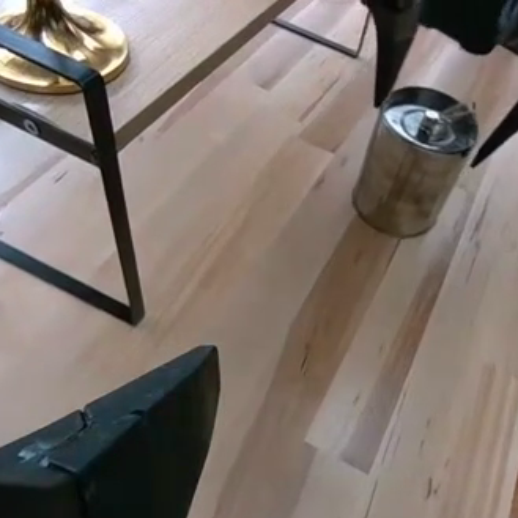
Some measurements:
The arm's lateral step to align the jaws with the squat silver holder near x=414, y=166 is 50 millimeters right.
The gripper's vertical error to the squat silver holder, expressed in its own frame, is 12 millimeters up.
